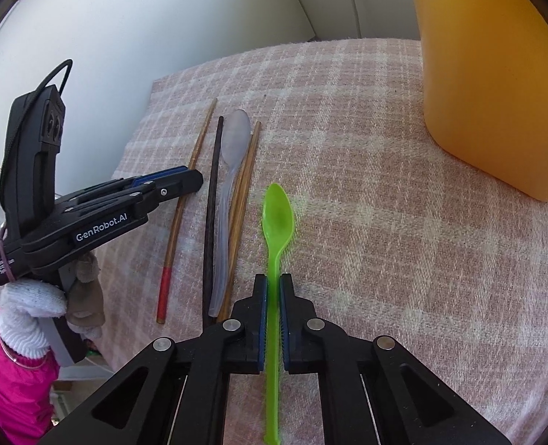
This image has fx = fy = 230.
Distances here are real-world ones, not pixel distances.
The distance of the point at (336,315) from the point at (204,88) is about 267 mm.
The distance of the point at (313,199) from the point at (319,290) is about 53 mm.
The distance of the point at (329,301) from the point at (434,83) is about 125 mm.
